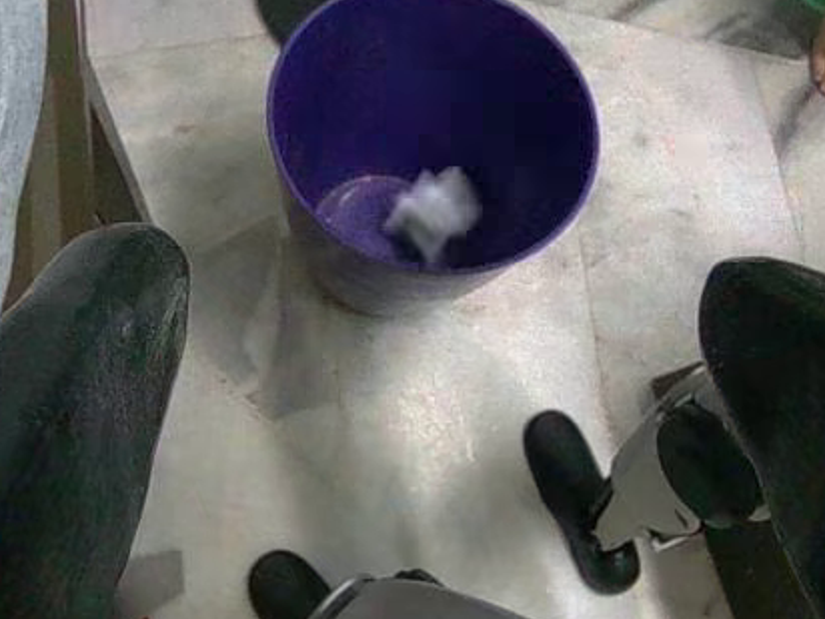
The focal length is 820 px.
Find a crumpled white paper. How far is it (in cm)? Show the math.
Pixel: (431, 211)
Endpoints: (410, 241), (466, 177)
Size in the image = √((466 - 410)² + (241 - 177)²) = 85 px
True size ≈ 8.9 cm
Distance from the camera = focal length × true size / size in the image = 820 × 8.9 / 85 = 85.9 cm
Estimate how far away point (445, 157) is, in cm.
85.2
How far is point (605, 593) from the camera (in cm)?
80.0
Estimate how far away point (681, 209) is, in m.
0.98
